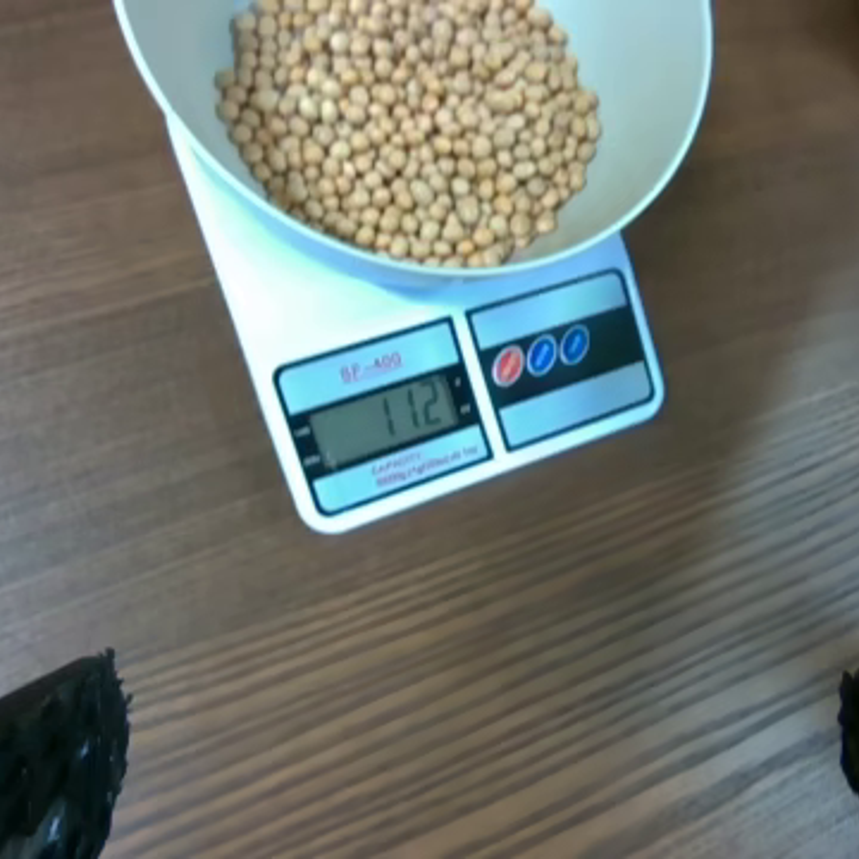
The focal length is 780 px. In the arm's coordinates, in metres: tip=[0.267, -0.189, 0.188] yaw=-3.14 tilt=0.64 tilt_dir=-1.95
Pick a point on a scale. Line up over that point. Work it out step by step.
Scale: pixel (435, 385)
Going straight down, the gripper lands at: (358, 587)
Offset right in the image ≈ 0.024 m
Offset up in the image ≈ 0.074 m
Image right, in the arm's axes = (cos(yaw), sin(yaw)) = (cos(-3.14), sin(-3.14)) = (-1.000, -0.002)
Image up, in the arm's axes = (-sin(yaw), cos(yaw)) = (0.002, -1.000)
Move = offset right * image right + offset up * image up = 0.024 * (-1.000, -0.002) + 0.074 * (0.002, -1.000) = (-0.024, -0.074) m
New position = tip + move = (0.267, -0.189) + (-0.024, -0.074) = (0.243, -0.263) m
Length of the move = sqrt((-0.024)^2 + (-0.074)^2) = 0.078 m
Already lined up (within 0.02 m)? 0.078 >= 0.02, so no
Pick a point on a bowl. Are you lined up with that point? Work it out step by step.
Bowl: pixel (640, 39)
Going straight down, the gripper lands at: (358, 587)
Offset right in the image ≈ 0.080 m
Offset up in the image ≈ 0.184 m
Image right, in the arm's axes = (cos(yaw), sin(yaw)) = (cos(-3.14), sin(-3.14)) = (-1.000, -0.002)
Image up, in the arm's axes = (-sin(yaw), cos(yaw)) = (0.002, -1.000)
Move = offset right * image right + offset up * image up = 0.080 * (-1.000, -0.002) + 0.184 * (0.002, -1.000) = (-0.080, -0.184) m
New position = tip + move = (0.267, -0.189) + (-0.080, -0.184) = (0.187, -0.373) m
Length of the move = sqrt((-0.080)^2 + (-0.184)^2) = 0.201 m
Lined up (within 0.02 m)? 0.201 >= 0.02, so no
